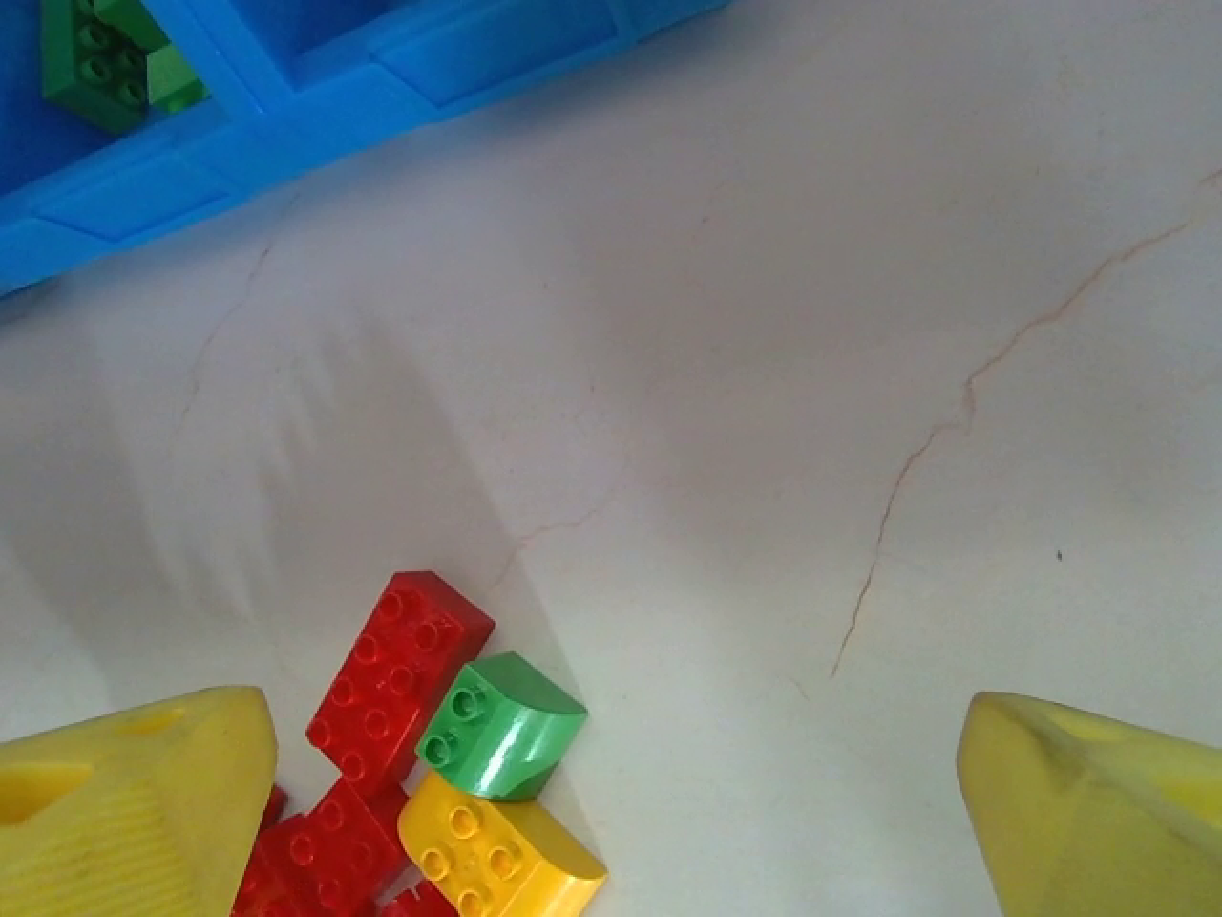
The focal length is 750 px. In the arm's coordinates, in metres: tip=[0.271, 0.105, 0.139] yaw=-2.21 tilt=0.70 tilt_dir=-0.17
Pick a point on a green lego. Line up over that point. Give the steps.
Green lego: at (503, 730)
Spot straight below the gripper: (777, 639)
Gap right in the image ≈ -0.075 m
Gap up in the image ≈ -0.027 m
Image right, in the arm's axes = (cos(yaw), sin(yaw)) = (cos(-2.21), sin(-2.21)) = (-0.597, -0.803)
Image up, in the arm's axes = (-sin(yaw), cos(yaw)) = (0.803, -0.597)
Move = gap right * image right + gap up * image up = -0.075 * (-0.597, -0.803) + (-0.027) * (0.803, -0.597) = (0.023, 0.076) m
Goal = tip + move = (0.271, 0.105) + (0.023, 0.076) = (0.294, 0.181) m
Length of the move = sqrt(0.023^2 + 0.076^2) = 0.079 m
Lined up before moving (within 0.02 m)? 0.079 >= 0.02, so no
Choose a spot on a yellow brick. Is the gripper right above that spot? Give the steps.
Yellow brick: at (499, 858)
Spot straight below the gripper: (777, 639)
Gap right in the image ≈ -0.078 m
Gap up in the image ≈ -0.063 m
Image right, in the arm's axes = (cos(yaw), sin(yaw)) = (cos(-2.21), sin(-2.21)) = (-0.597, -0.803)
Image up, in the arm's axes = (-sin(yaw), cos(yaw)) = (0.803, -0.597)
Move = gap right * image right + gap up * image up = -0.078 * (-0.597, -0.803) + (-0.063) * (0.803, -0.597) = (-0.004, 0.100) m
Goal = tip + move = (0.271, 0.105) + (-0.004, 0.100) = (0.267, 0.205) m
Length of the move = sqrt((-0.004)^2 + 0.100^2) = 0.100 m
Lined up (within 0.02 m)? 0.100 >= 0.02, so no
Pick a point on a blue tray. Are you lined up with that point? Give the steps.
Blue tray: at (316, 81)
Spot straight below the gripper: (777, 639)
Gap right in the image ≈ -0.123 m
Gap up in the image ≈ 0.163 m
Image right, in the arm's axes = (cos(yaw), sin(yaw)) = (cos(-2.21), sin(-2.21)) = (-0.597, -0.803)
Image up, in the arm's axes = (-sin(yaw), cos(yaw)) = (0.803, -0.597)
Move = gap right * image right + gap up * image up = -0.123 * (-0.597, -0.803) + 0.163 * (0.803, -0.597) = (0.204, 0.001) m
Goal = tip + move = (0.271, 0.105) + (0.204, 0.001) = (0.475, 0.106) m
Length of the move = sqrt(0.204^2 + 0.001^2) = 0.204 m
Lined up (within 0.02 m)? 0.204 >= 0.02, so no
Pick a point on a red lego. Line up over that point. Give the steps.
Red lego: at (422, 631)
Spot straight below the gripper: (777, 639)
Gap right in the image ≈ -0.106 m
Gap up in the image ≈ 0.000 m
Image right, in the arm's axes = (cos(yaw), sin(yaw)) = (cos(-2.21), sin(-2.21)) = (-0.597, -0.803)
Image up, in the arm's axes = (-sin(yaw), cos(yaw)) = (0.803, -0.597)
Move = gap right * image right + gap up * image up = -0.106 * (-0.597, -0.803) + 0.000 * (0.803, -0.597) = (0.063, 0.085) m
Goal = tip + move = (0.271, 0.105) + (0.063, 0.085) = (0.334, 0.190) m
Length of the move = sqrt(0.063^2 + 0.085^2) = 0.106 m
Lined up before moving (within 0.02 m)? 0.106 >= 0.02, so no
